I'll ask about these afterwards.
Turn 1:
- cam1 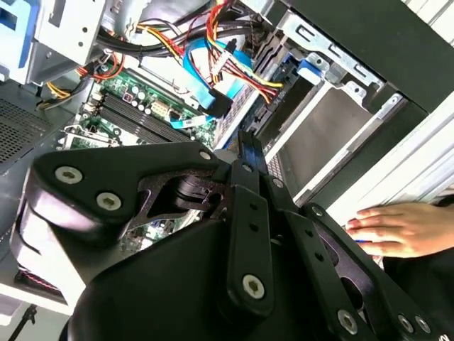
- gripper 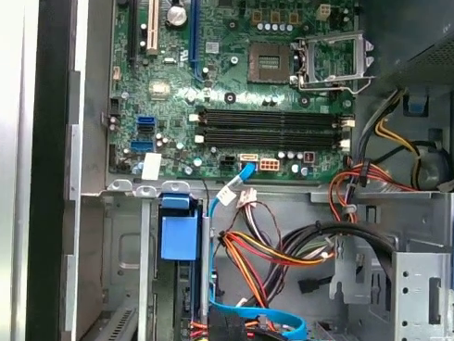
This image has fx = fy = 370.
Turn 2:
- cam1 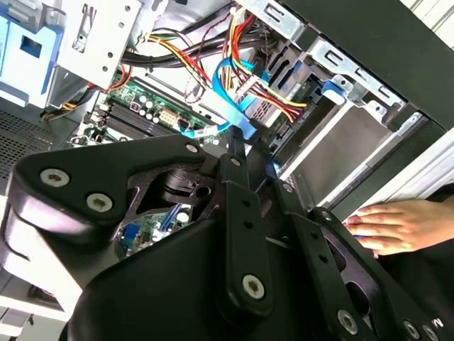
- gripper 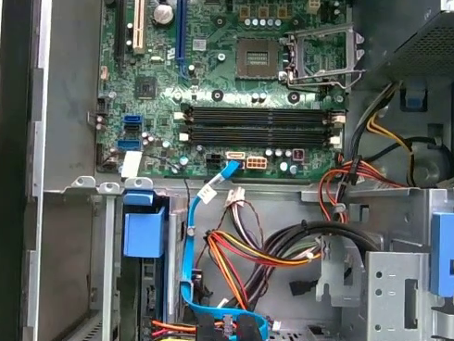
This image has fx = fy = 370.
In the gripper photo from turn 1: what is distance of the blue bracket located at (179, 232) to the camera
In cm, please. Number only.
22.1
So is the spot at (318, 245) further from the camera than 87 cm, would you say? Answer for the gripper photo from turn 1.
No.
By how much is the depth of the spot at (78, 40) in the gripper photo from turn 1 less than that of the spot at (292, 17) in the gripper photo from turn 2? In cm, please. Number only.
15.8
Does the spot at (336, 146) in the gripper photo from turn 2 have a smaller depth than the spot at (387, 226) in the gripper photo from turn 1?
No.
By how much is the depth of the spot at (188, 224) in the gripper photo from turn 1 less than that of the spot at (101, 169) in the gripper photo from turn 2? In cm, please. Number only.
13.5
